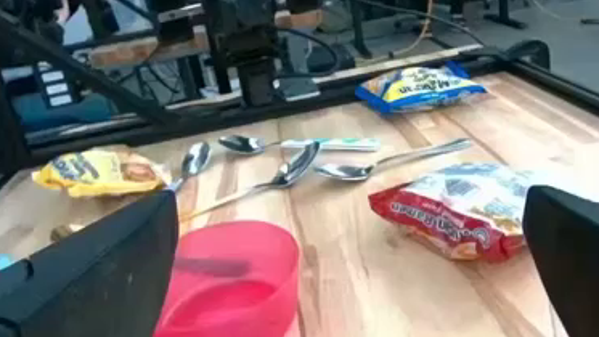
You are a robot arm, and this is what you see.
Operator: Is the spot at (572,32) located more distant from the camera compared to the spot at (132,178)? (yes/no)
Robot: yes
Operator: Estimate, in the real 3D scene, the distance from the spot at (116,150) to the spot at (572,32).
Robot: roughly 4.101 m
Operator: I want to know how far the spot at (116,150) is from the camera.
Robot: roughly 0.617 m
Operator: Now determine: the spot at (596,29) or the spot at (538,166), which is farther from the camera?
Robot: the spot at (596,29)
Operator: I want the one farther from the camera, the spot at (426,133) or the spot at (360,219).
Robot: the spot at (426,133)
